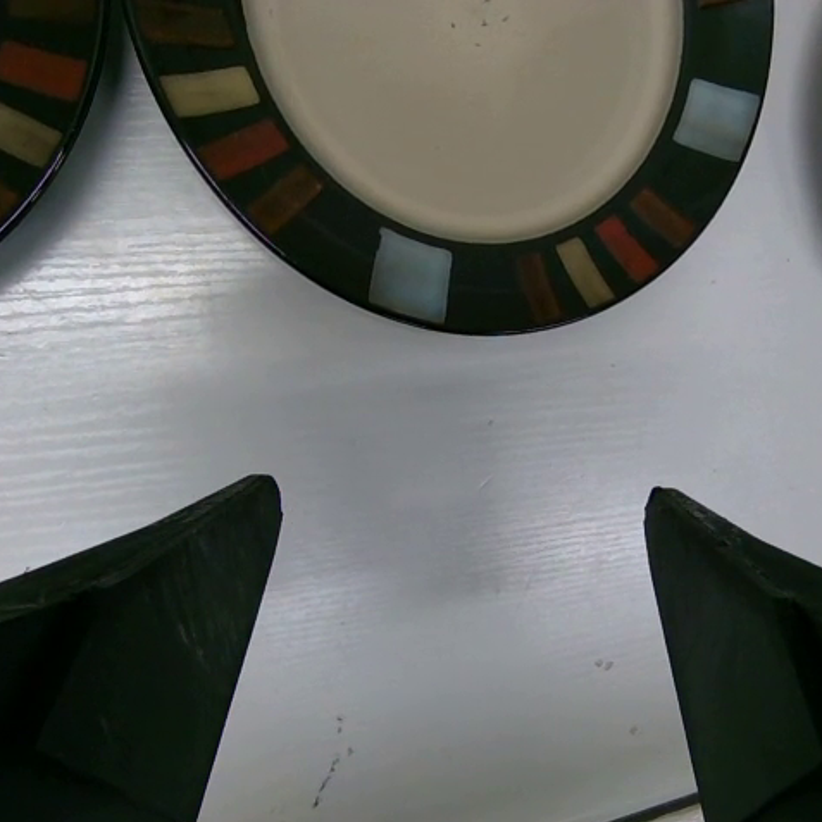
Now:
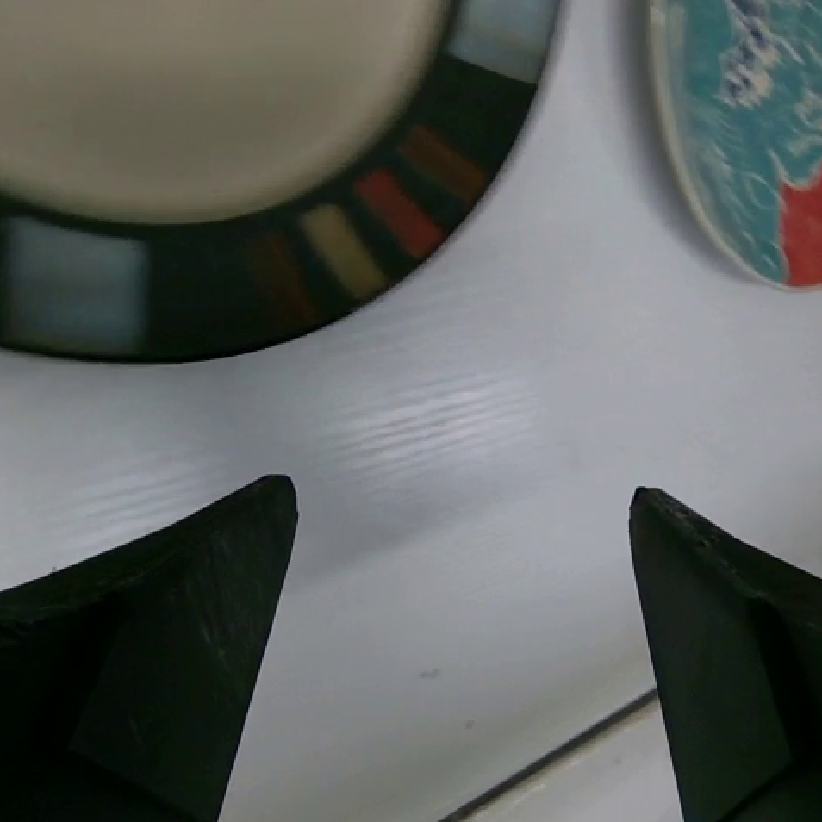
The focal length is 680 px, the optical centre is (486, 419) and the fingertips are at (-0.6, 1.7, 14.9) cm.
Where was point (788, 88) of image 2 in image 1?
out of view
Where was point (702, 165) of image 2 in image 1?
out of view
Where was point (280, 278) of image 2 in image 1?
[537, 286]
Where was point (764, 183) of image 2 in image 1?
out of view
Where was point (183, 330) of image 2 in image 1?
[470, 313]
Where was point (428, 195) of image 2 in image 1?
[649, 239]
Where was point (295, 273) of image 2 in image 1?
[549, 283]
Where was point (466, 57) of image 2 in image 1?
[685, 143]
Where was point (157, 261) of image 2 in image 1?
[457, 266]
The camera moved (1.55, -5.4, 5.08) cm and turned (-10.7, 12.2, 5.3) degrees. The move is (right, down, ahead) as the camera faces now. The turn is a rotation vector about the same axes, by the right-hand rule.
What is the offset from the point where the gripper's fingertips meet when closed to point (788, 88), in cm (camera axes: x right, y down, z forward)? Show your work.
Match in image 1: out of view, so can't triangulate
Estimated depth ~ 27.2 cm
Right of the camera ~ 12.3 cm
Down from the camera ~ -13.4 cm
Offset = (right, down, depth) - fingertips = (12.3, -13.4, 27.2) - (-0.6, 1.7, 14.9) = (12.9, -15.1, 12.3) cm
Would closing now pinch that exact spot? no
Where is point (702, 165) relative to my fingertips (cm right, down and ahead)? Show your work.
Match in image 1: out of view, so can't triangulate
Estimated depth ~ 25.0 cm
Right of the camera = (x - centre x) * depth / focal length = (702 - 486) * 25.0 / 680 = 7.9 cm
Down from the camera = (y - centre y) * depth / focal length = (165 - 419) * 25.0 / 680 = -9.3 cm
Offset = (right, down, depth) - fingertips = (7.9, -9.3, 25.0) - (-0.6, 1.7, 14.9) = (8.5, -11.0, 10.1) cm
Would closing now pinch that exact spot? no
